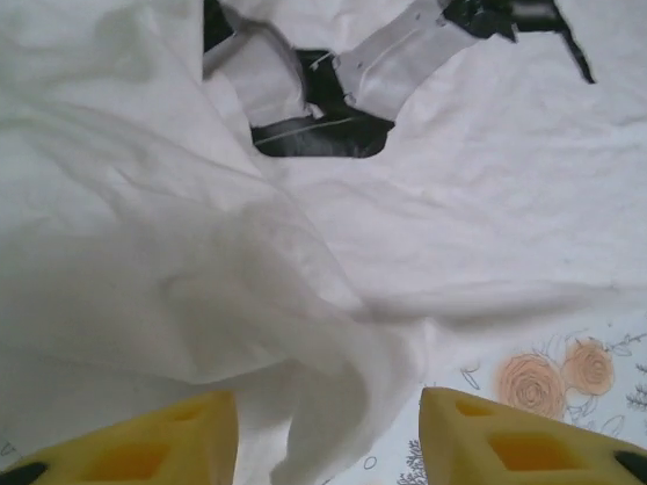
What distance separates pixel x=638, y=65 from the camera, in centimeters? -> 31.1
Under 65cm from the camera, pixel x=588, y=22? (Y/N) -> Y.
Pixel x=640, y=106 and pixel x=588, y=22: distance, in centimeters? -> 6.8
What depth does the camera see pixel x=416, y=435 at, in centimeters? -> 20.2
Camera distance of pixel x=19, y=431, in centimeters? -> 16.3
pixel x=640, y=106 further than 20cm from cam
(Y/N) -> Y.
